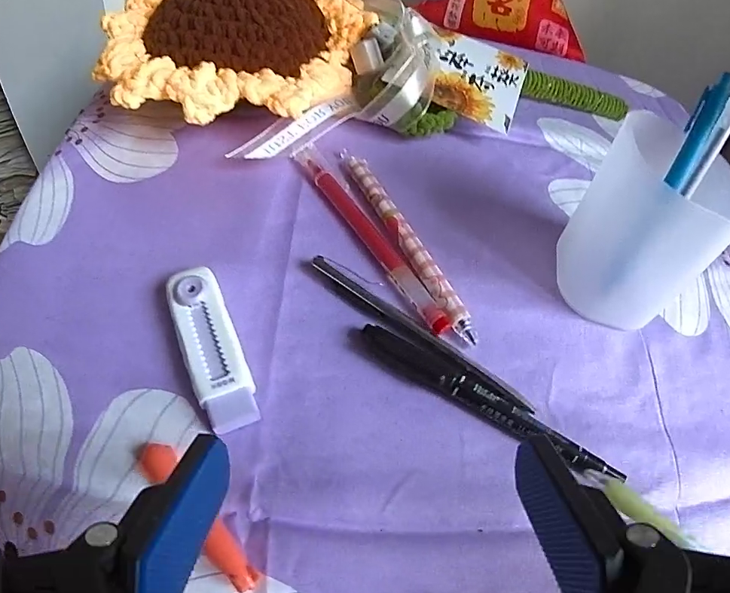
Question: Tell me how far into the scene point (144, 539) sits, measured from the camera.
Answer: 7.0 cm.

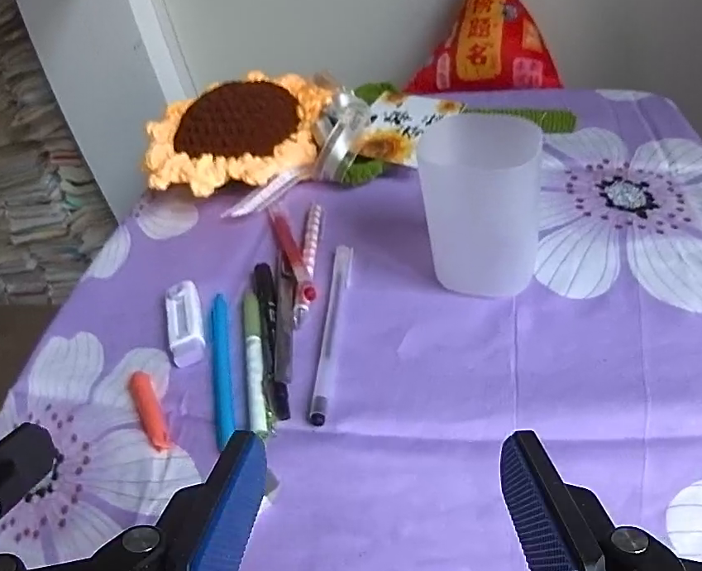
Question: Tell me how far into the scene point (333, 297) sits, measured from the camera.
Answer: 33.7 cm.

